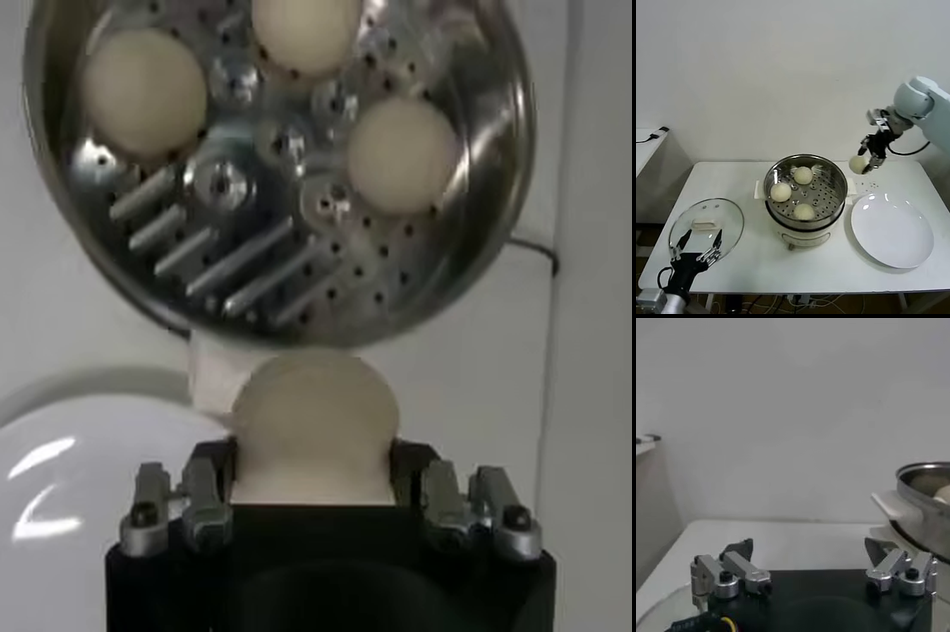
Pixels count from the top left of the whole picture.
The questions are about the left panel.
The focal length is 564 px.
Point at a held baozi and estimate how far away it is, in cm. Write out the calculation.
Location: (310, 425)
Opposite edges: (233, 427), (398, 427)
Size in the image = 398 - 233 = 165 px
True size ≈ 6.8 cm
Distance from the camera = focal length · true size / size in the image = 564 · 6.8 / 165 = 23.2 cm
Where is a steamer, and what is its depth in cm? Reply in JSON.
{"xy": [484, 224], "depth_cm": 34.8}
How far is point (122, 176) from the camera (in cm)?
36.5
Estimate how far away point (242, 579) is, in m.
0.133
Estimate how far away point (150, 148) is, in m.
0.356
